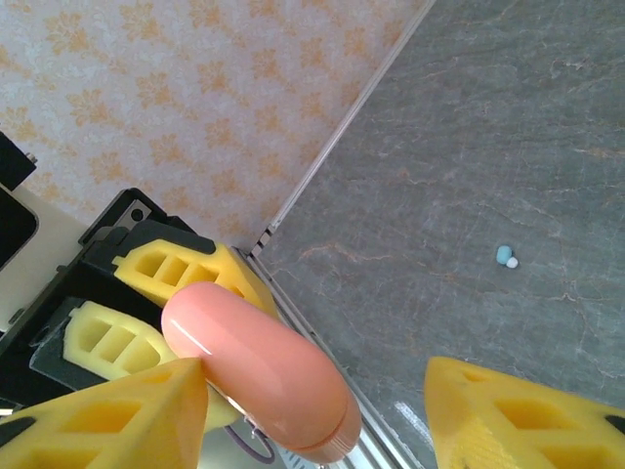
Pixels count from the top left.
Depth reading at the bud in inches? Answer: Around 16.8 in
Depth reading at the case in inches? Answer: Around 3.4 in
Length of the case (longest side) in inches? Answer: Around 2.4 in
Width across the case, please. [inches] Answer: Around 0.9 in
